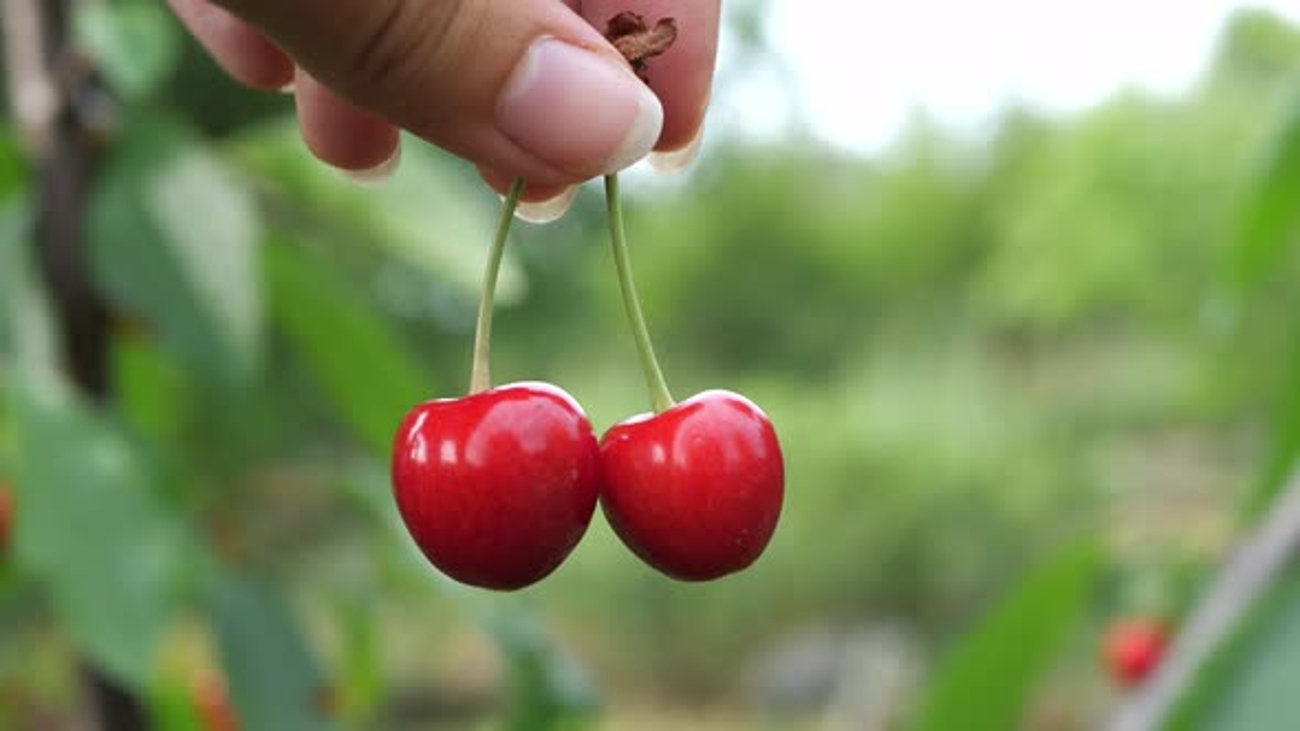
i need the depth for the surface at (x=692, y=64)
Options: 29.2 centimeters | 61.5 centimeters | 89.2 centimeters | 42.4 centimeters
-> 29.2 centimeters
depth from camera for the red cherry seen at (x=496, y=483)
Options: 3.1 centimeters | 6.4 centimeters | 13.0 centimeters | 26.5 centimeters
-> 26.5 centimeters
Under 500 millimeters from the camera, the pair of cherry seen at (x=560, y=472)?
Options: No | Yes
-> Yes
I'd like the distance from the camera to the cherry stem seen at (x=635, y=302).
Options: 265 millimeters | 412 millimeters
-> 265 millimeters
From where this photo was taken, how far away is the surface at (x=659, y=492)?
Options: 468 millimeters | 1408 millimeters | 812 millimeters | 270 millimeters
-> 270 millimeters
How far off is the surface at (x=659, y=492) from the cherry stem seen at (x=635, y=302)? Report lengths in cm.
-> 2.2 centimeters
